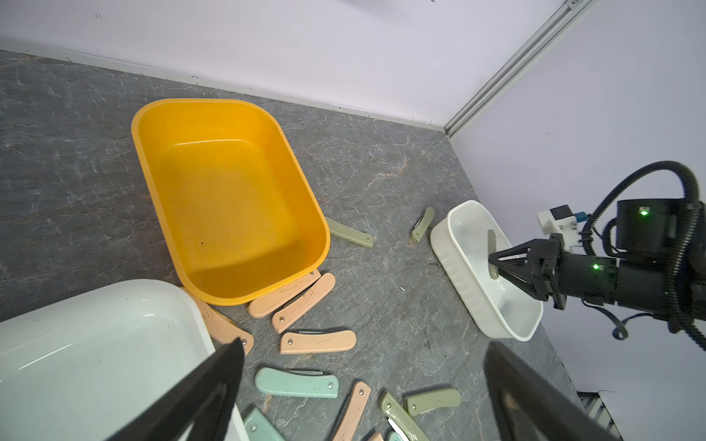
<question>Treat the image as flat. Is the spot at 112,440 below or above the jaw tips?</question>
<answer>In the image, the spot at 112,440 is below the jaw tips.</answer>
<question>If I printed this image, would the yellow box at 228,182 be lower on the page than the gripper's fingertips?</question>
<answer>No.</answer>
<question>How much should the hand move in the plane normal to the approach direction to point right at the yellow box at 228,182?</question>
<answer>You'd move 18.0 cm left and 3.0 cm down.</answer>
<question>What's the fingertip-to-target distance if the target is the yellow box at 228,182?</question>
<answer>Distance is 32.8 cm.</answer>
